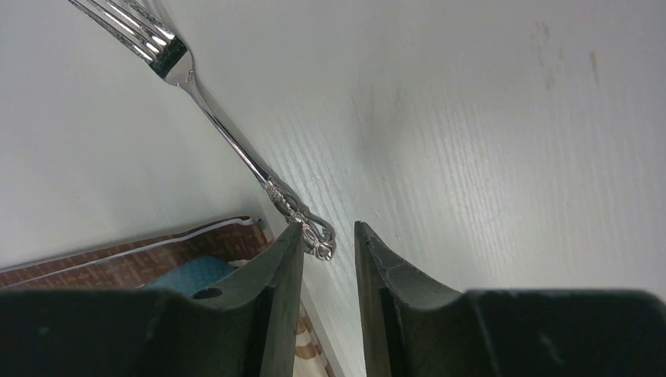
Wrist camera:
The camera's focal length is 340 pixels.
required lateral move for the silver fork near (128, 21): Left.
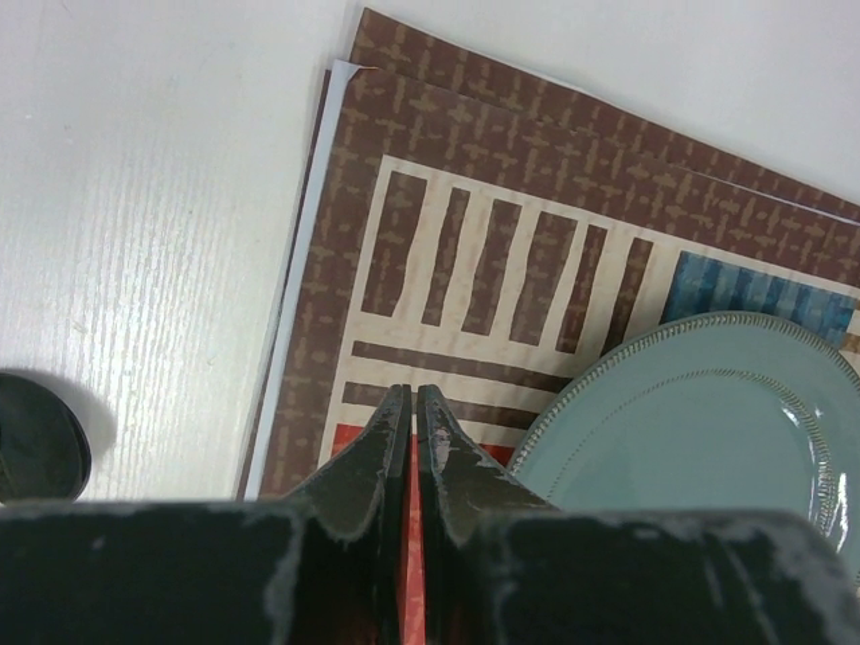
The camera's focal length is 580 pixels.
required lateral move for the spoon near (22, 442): Left.
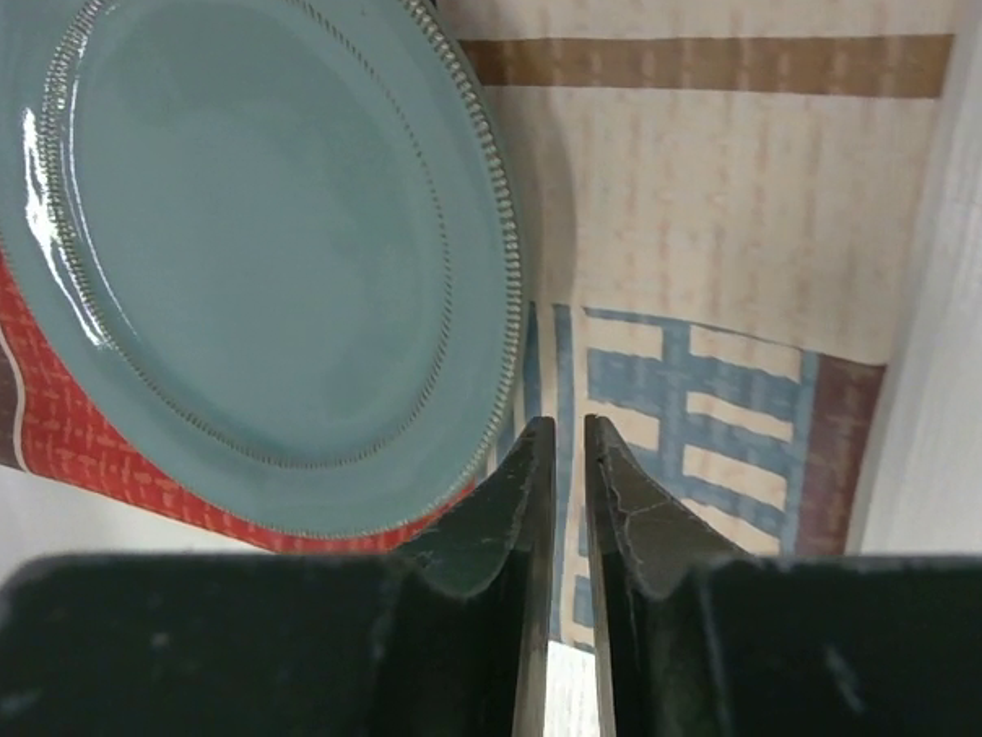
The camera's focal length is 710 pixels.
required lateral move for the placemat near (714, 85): Right.
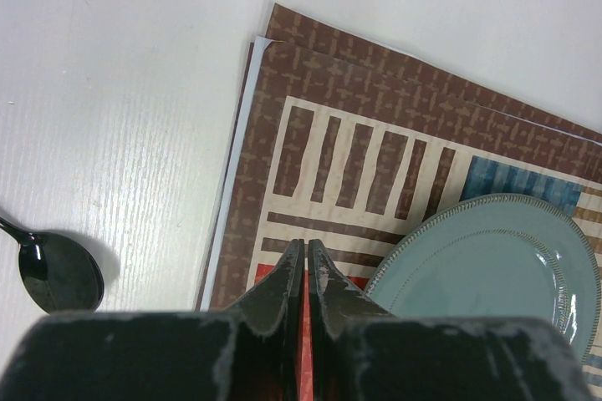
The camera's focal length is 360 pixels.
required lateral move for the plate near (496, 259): Right.
